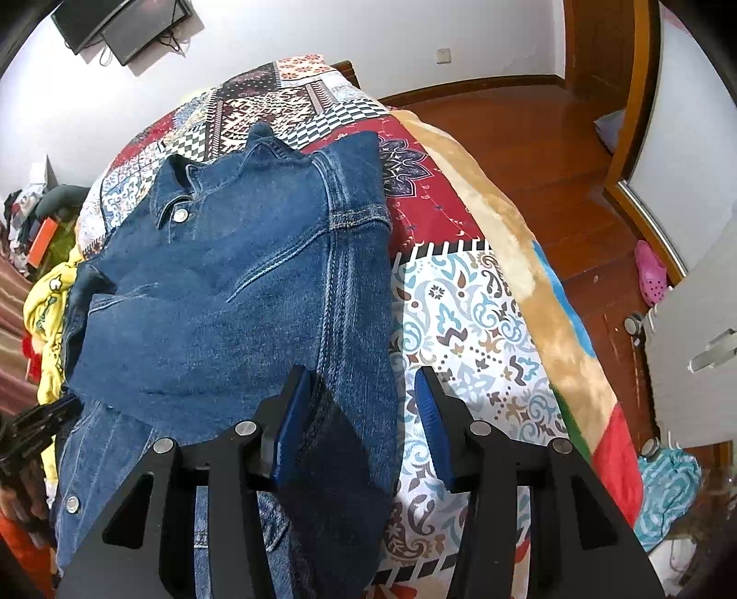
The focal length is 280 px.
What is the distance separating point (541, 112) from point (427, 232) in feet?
5.11

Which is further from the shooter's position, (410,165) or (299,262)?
(410,165)

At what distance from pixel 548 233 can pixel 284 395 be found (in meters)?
0.91

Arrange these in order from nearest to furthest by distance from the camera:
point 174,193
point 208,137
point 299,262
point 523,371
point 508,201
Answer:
point 523,371, point 299,262, point 508,201, point 174,193, point 208,137

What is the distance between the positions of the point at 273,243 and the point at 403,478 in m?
0.15

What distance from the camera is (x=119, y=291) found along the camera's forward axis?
0.23 metres

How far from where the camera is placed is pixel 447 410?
0.09m

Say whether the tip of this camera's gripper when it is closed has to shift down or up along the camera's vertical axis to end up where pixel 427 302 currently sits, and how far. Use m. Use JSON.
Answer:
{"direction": "up", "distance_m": 0.038}

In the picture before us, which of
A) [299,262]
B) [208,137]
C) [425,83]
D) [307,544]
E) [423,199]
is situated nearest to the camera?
[307,544]

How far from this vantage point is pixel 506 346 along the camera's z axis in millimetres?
127

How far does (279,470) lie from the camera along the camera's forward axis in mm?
65

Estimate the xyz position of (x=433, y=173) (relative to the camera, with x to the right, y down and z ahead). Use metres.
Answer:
(0.057, -0.102, 0.198)

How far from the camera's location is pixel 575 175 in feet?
2.55

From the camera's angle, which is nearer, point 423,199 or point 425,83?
point 423,199

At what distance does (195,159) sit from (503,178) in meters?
0.95

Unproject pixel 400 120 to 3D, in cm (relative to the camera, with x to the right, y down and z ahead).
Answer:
(4.4, -20.0, 25.9)

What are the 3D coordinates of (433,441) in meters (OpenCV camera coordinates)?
(0.024, 0.044, 0.083)

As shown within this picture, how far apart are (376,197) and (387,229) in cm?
2.4

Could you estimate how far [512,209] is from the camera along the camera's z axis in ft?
0.66

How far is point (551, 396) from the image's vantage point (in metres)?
0.11

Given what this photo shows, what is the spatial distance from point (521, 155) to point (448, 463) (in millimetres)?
1210

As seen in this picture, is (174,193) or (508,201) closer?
(508,201)

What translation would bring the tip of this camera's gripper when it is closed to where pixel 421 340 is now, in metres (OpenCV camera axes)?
(0.028, -0.020, 0.004)

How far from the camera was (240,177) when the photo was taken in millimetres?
251

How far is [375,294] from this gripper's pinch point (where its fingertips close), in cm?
4.3

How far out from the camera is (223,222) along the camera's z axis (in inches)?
9.01

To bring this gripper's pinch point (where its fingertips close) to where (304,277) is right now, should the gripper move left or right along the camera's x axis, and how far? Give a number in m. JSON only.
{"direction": "left", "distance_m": 0.029}
